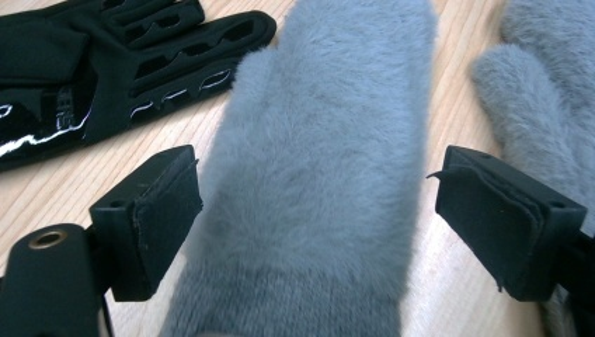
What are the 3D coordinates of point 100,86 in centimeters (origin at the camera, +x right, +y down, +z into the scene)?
(-10.0, -4.2, 15.3)

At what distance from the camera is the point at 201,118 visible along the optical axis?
15.9 centimetres

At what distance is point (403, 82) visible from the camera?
16.2cm

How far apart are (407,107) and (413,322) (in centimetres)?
10.1

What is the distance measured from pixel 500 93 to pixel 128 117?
0.19 m

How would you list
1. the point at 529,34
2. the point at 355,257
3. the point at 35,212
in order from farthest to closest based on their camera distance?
the point at 529,34
the point at 35,212
the point at 355,257

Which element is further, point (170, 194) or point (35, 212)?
point (35, 212)

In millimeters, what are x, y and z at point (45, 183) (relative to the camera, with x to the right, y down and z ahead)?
(-121, 7, 145)

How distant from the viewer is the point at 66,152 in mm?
151

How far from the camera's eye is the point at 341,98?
154 mm

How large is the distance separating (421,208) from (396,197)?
14 millimetres

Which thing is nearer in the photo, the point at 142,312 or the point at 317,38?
the point at 142,312

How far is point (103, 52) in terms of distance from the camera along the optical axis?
159mm

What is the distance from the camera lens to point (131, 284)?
0.226 ft

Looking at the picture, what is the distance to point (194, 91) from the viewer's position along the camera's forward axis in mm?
155

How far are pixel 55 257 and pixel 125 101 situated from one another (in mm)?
111

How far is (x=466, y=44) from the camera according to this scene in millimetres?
181
